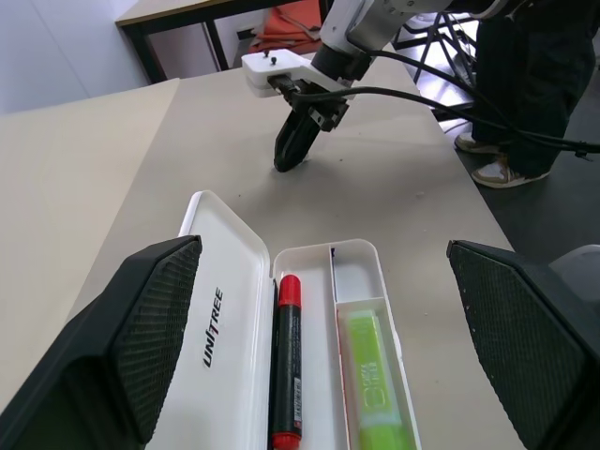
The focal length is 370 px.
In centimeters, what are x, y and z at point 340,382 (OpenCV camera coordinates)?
(2.6, 9.8, 23.2)

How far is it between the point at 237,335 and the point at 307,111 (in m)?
0.225

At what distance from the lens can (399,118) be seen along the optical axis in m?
0.442

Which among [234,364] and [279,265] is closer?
[234,364]

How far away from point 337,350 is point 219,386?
0.084 metres

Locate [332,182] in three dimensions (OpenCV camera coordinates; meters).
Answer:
(0.033, -0.045, 0.382)

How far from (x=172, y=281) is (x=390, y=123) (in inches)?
15.95

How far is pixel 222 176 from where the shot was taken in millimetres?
423

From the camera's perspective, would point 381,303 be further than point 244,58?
No

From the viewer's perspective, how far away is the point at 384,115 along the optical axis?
453mm

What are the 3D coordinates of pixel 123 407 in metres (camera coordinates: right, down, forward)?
(-0.030, 0.031, 0.062)

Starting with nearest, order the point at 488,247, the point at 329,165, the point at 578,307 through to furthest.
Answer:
the point at 578,307 → the point at 488,247 → the point at 329,165

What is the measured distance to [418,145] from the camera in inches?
15.69

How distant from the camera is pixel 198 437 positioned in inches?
6.74

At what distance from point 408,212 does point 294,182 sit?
0.408ft

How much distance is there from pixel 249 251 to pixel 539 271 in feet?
0.758

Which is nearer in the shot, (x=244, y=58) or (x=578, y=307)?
(x=578, y=307)

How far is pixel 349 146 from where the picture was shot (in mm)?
421

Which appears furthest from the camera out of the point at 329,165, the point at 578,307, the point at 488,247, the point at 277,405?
the point at 329,165

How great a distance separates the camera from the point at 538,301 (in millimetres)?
66

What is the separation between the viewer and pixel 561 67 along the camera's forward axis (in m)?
0.986

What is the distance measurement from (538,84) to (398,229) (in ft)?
3.364

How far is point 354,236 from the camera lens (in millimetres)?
320
